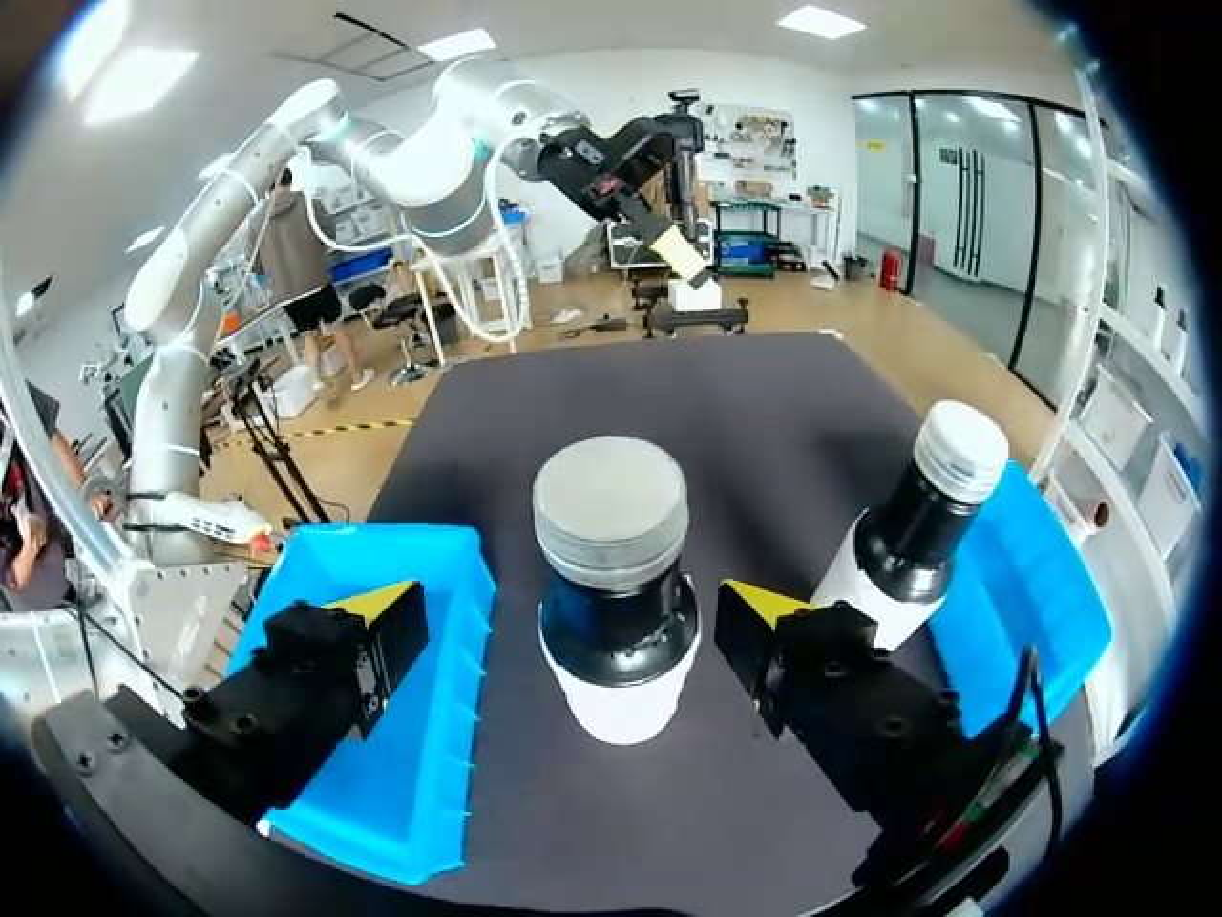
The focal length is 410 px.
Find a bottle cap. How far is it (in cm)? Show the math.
Pixel: (608, 491)
Edges: (536, 521), (686, 507)
Apparent size = √((686 − 536)² + (521 − 507)²) = 151 px
Physical size ≈ 3.6 cm
Distance from the camera = focal length × physical size / apparent size = 410 × 3.6 / 151 = 9.8 cm
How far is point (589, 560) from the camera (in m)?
0.091
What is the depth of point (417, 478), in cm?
41.5
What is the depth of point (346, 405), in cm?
224.1
